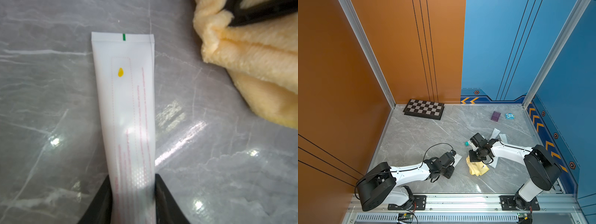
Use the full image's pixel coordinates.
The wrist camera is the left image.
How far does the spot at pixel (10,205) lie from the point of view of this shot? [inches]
3.1in

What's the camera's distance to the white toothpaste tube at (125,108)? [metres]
0.091m

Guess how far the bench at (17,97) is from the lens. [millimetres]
82mm

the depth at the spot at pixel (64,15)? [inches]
3.6in

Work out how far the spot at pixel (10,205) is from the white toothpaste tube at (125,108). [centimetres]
10.4cm

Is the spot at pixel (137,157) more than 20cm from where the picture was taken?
No

